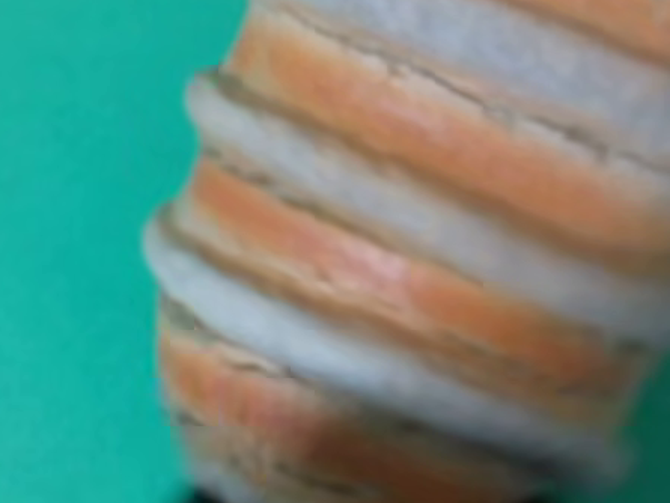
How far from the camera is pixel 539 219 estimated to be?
0.261 ft

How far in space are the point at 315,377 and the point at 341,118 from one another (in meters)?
0.023

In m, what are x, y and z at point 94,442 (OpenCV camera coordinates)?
(-0.036, 0.028, 0.136)

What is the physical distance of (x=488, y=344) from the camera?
8.2cm

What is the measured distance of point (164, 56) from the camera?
0.404 feet

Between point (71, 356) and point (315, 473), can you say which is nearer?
point (315, 473)

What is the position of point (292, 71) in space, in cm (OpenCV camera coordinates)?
(-0.4, -1.6, 8.3)

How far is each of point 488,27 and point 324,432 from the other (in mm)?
38

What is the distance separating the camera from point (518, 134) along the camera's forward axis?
0.078 meters

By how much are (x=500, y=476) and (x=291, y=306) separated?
0.082ft

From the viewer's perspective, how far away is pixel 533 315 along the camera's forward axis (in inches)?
3.19

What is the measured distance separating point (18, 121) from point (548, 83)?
0.080 meters

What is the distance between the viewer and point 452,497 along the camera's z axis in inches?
3.32

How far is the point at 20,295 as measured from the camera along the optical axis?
5.23 inches

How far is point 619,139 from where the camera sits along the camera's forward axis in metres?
0.078

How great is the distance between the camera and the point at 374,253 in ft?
0.266

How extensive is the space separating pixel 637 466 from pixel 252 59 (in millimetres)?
81

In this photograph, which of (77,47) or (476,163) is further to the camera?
(77,47)

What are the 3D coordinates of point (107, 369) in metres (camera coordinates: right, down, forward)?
(-0.033, 0.017, 0.134)

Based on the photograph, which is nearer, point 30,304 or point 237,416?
point 237,416
